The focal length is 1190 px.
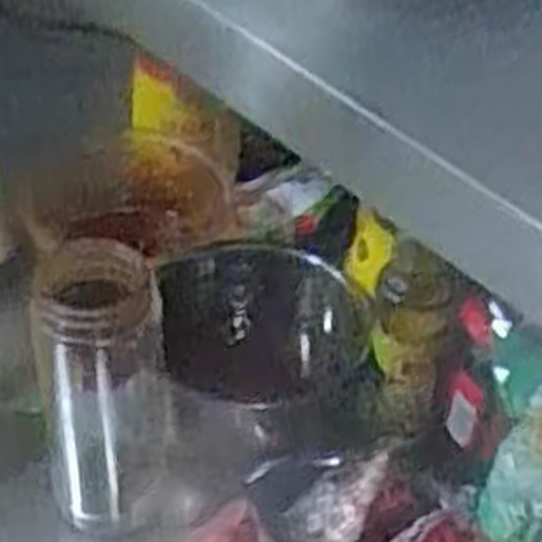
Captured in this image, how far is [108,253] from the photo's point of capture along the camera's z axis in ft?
1.979

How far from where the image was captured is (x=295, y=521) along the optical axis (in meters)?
0.614

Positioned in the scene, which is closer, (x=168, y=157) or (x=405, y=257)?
(x=405, y=257)

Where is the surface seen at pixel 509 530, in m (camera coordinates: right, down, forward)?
(0.126, 0.137, 0.623)

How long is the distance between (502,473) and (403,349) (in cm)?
8.6

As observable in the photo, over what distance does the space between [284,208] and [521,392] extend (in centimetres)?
28.7

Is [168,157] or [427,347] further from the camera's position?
[168,157]

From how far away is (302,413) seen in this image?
27.21 inches

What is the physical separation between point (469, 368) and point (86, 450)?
21.6 centimetres

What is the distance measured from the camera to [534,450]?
610 mm

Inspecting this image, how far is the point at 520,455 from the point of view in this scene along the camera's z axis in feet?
2.019

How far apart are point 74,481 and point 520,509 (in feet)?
0.797

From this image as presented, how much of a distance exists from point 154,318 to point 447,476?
208mm

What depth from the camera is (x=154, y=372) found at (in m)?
0.631

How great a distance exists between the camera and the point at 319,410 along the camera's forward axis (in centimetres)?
69.5

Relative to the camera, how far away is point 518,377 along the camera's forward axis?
2.014 feet

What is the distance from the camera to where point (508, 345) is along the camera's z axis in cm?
61.4

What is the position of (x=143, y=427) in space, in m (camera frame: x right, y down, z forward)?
(-0.071, 0.087, 0.656)

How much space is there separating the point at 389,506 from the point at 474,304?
120 millimetres

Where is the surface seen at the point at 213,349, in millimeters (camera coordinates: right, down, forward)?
(-37, 51, 767)

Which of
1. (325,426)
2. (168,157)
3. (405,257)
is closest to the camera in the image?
(405,257)

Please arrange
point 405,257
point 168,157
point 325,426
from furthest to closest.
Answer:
point 168,157
point 325,426
point 405,257
